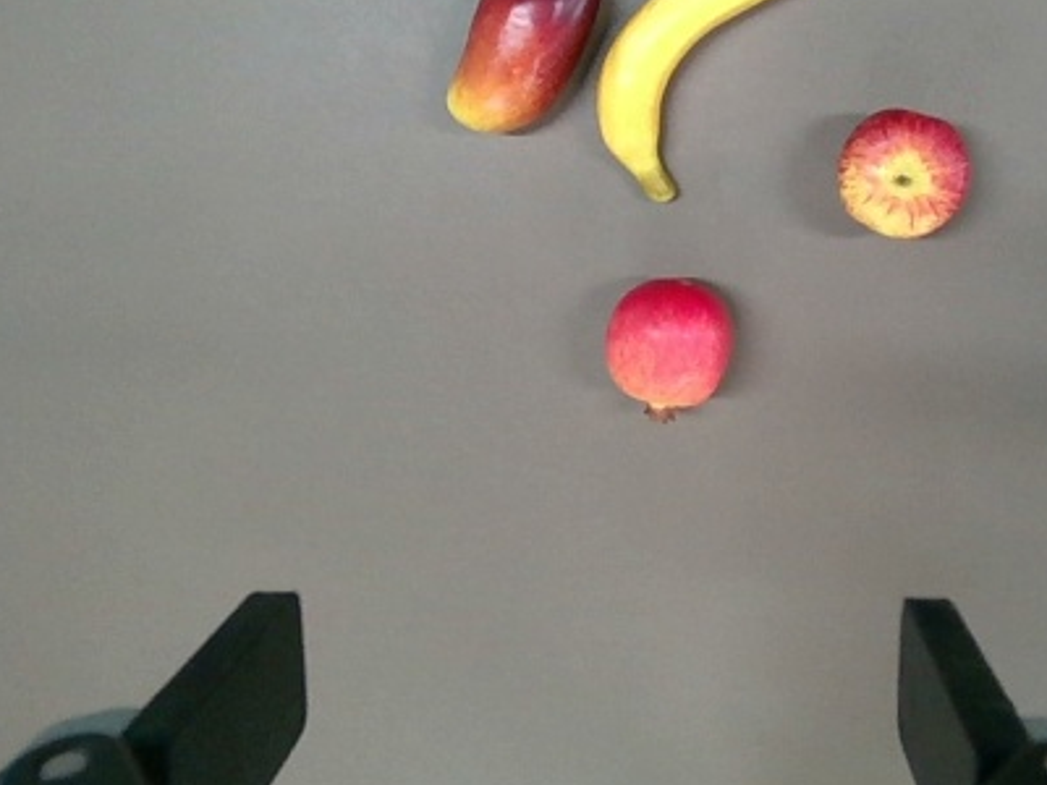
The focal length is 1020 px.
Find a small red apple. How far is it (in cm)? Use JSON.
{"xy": [904, 166], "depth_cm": 56.1}
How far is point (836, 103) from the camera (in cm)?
62.3
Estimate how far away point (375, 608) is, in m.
0.718
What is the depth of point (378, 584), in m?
0.715
